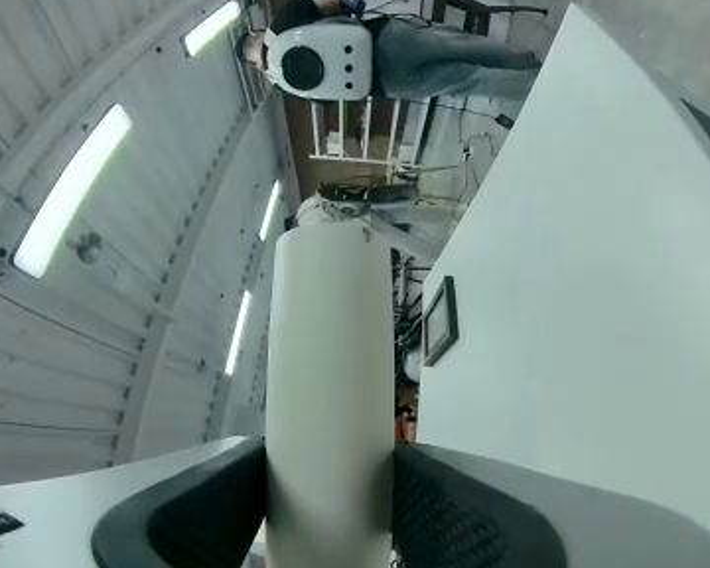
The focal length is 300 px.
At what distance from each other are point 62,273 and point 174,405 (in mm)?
2108

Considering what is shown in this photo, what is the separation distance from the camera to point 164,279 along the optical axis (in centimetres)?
268.6

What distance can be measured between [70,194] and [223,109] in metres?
2.848

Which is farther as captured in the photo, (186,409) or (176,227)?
(186,409)

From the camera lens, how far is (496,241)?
0.342m

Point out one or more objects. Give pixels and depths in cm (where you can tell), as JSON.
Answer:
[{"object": "cream bar", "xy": [326, 357]}, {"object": "table", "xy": [610, 316], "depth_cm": 15.7}]

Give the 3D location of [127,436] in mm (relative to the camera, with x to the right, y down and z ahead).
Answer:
(-1968, 1340, 2010)

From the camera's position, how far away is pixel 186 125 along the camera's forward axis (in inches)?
104.95

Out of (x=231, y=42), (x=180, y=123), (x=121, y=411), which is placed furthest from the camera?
(x=231, y=42)

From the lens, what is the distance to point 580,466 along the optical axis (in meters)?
0.153

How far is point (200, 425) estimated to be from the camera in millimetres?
3583

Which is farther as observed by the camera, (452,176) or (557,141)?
(452,176)

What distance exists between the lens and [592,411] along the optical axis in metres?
0.156

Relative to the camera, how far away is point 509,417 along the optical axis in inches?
10.09

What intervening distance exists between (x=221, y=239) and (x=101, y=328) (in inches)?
87.74

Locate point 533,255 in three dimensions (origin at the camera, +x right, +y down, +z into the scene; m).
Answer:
(0.166, -0.027, 0.258)

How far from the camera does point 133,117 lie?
1891 mm

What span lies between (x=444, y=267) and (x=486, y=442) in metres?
0.316
